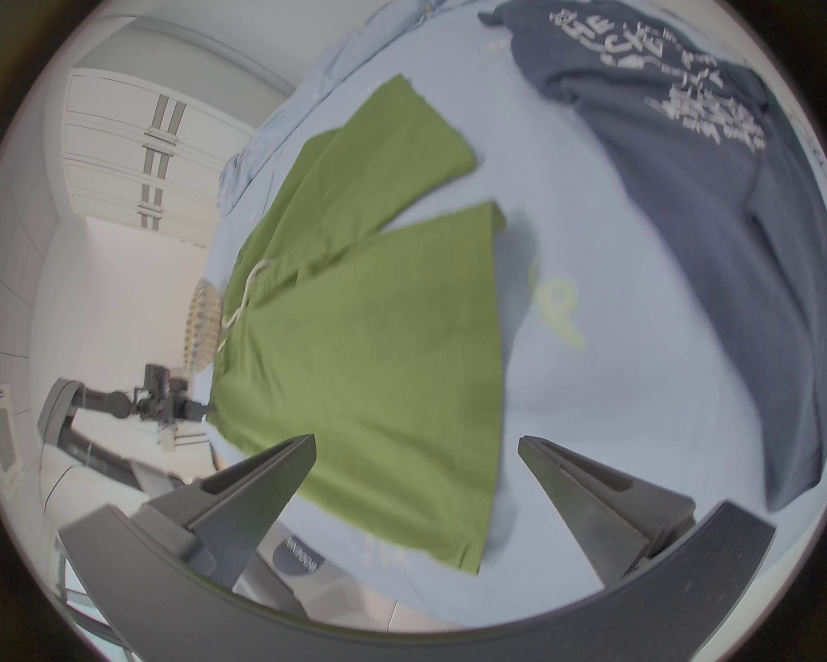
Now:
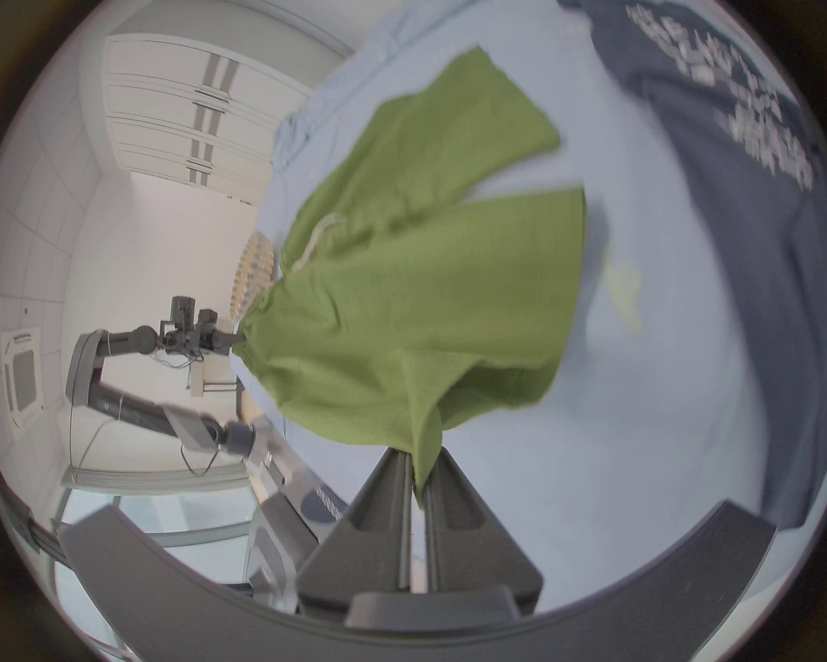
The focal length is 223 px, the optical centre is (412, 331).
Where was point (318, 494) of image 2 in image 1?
[289, 545]
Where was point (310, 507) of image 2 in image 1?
[282, 560]
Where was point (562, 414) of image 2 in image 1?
[509, 448]
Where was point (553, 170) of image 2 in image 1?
[469, 190]
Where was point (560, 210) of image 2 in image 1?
[474, 233]
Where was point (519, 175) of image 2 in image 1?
[436, 201]
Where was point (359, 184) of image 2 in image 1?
[289, 227]
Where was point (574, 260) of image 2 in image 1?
[496, 284]
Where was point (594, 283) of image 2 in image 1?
[522, 304]
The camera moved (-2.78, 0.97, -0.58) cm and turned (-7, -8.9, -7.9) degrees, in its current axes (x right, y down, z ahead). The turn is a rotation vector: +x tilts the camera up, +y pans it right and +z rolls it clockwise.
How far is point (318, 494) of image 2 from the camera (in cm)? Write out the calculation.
Match in image 1: (289, 545)
Lens distortion: too large to triangulate
Depth by eye ≈ 26.1 cm
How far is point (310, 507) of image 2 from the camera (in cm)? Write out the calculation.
Match in image 1: (282, 560)
Lens distortion: too large to triangulate
Depth by eye ≈ 23.7 cm
